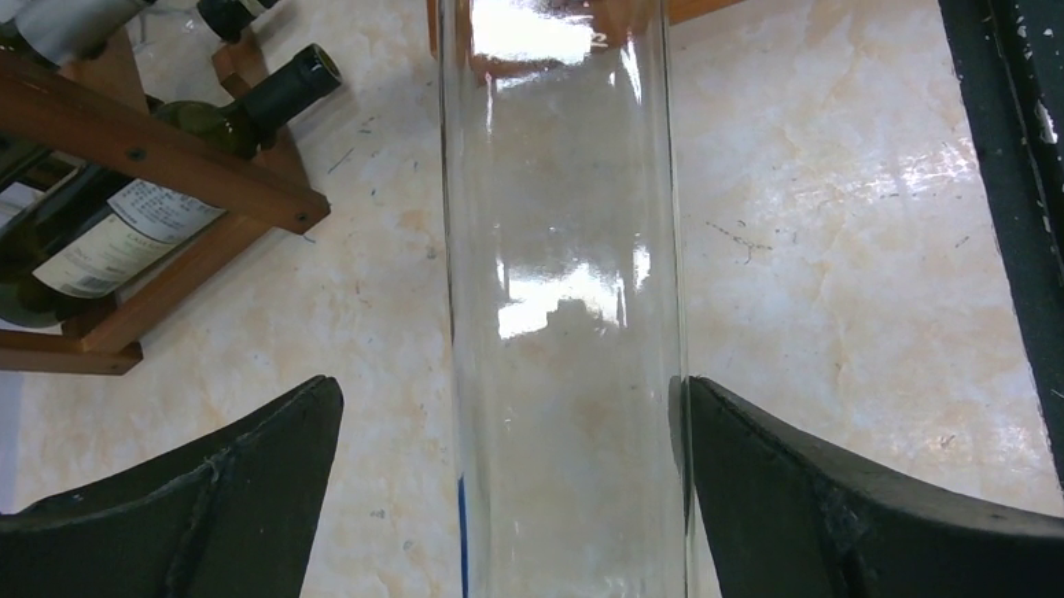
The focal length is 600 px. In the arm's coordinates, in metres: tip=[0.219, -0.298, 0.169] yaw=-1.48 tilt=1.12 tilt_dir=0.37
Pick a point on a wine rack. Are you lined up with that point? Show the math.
Wine rack: at (77, 111)
Spot straight below the gripper: (671, 408)
Offset right in the picture ≈ -0.207 m
Offset up in the picture ≈ 0.125 m
Picture right, in the arm's axes = (cos(yaw), sin(yaw)) = (cos(-1.48), sin(-1.48)) = (0.091, -0.996)
Picture up, in the arm's axes = (-sin(yaw), cos(yaw)) = (0.996, 0.091)
Move = offset right · picture right + offset up · picture up = -0.207 · (0.091, -0.996) + 0.125 · (0.996, 0.091) = (0.106, 0.218) m
Target = tip + move = (0.219, -0.298) + (0.106, 0.218) = (0.325, -0.080) m
Distance to move = √(0.106² + 0.218²) = 0.242 m
Lined up (within 0.02 m)? 0.242 ≥ 0.02, so no
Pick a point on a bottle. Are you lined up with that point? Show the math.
Bottle: at (100, 228)
Spot straight below the gripper: (671, 408)
Offset right in the picture ≈ -0.335 m
Offset up in the picture ≈ 0.115 m
Picture right, in the arm's axes = (cos(yaw), sin(yaw)) = (cos(-1.48), sin(-1.48)) = (0.091, -0.996)
Picture up, in the arm's axes = (-sin(yaw), cos(yaw)) = (0.996, 0.091)
Move = offset right · picture right + offset up · picture up = -0.335 · (0.091, -0.996) + 0.115 · (0.996, 0.091) = (0.084, 0.344) m
Target = tip + move = (0.219, -0.298) + (0.084, 0.344) = (0.303, 0.046) m
Distance to move = √(0.084² + 0.344²) = 0.354 m
Lined up (within 0.02 m)? 0.354 ≥ 0.02, so no
